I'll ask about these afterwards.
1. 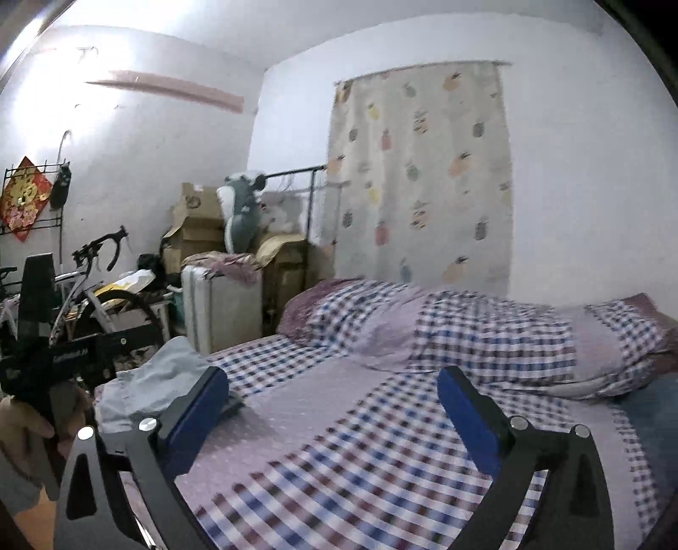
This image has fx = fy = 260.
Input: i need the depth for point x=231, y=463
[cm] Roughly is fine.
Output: The camera sees point x=231, y=463 at a depth of 37 centimeters.
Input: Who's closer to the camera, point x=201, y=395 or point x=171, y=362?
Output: For point x=201, y=395 versus point x=171, y=362, closer to the camera is point x=201, y=395.
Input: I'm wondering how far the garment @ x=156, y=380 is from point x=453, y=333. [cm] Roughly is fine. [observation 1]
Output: The garment @ x=156, y=380 lies at a distance from point x=453, y=333 of about 89 centimeters.
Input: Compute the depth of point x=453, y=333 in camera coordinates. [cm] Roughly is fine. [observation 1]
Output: The distance between the lens and point x=453, y=333 is 81 centimeters.
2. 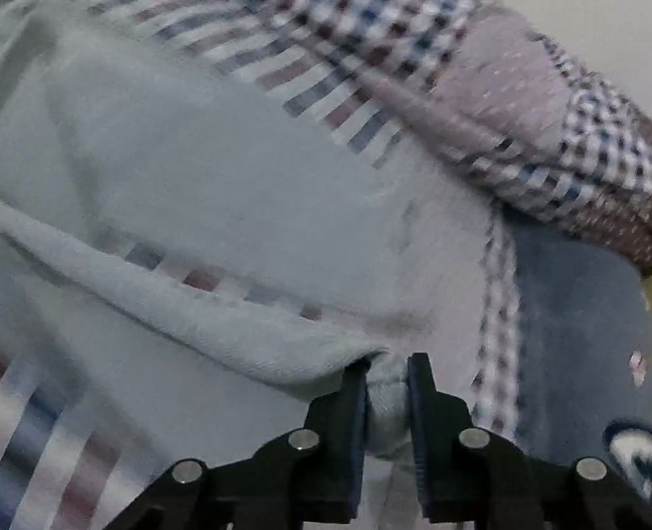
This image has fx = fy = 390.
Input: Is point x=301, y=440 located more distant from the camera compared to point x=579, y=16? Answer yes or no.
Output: no
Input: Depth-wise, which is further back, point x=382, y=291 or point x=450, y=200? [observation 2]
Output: Seen from the camera, of point x=382, y=291 and point x=450, y=200 the further one is point x=450, y=200.
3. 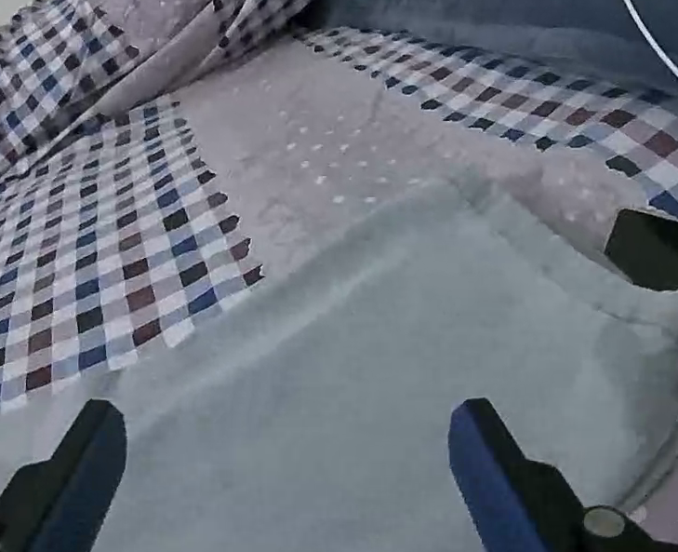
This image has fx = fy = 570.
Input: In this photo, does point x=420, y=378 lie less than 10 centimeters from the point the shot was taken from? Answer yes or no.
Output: no
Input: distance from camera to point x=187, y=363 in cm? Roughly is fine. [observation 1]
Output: Seen from the camera, point x=187, y=363 lies at a depth of 56 centimeters.
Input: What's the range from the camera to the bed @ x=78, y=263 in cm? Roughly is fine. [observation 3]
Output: Looking through the camera, the bed @ x=78, y=263 is about 52 centimeters away.
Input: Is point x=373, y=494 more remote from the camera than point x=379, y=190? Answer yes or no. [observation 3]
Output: no
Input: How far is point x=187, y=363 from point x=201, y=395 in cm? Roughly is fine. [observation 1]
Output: The straight-line distance between point x=187, y=363 and point x=201, y=395 is 59 centimeters.
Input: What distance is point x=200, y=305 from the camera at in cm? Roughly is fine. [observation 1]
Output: The depth of point x=200, y=305 is 118 centimeters.
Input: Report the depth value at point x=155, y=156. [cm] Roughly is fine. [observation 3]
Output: The z-distance from the camera to point x=155, y=156 is 68 centimeters.
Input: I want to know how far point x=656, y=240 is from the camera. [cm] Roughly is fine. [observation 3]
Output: From the lens, point x=656, y=240 is about 30 centimeters away.
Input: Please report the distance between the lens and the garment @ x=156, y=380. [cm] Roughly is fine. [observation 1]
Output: Along the camera's viewing axis, the garment @ x=156, y=380 is 49 centimeters out.
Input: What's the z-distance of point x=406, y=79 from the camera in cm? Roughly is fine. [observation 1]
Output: The image puts point x=406, y=79 at a depth of 119 centimeters.
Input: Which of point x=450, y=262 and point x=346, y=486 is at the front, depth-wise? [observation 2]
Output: Comparing how far point x=450, y=262 and point x=346, y=486 are from the camera, the nearer is point x=346, y=486.
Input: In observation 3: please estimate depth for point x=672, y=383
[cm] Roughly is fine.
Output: The depth of point x=672, y=383 is 19 centimeters.
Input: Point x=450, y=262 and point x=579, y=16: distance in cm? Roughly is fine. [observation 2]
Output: The estimated distance from point x=579, y=16 to point x=450, y=262 is 79 centimeters.
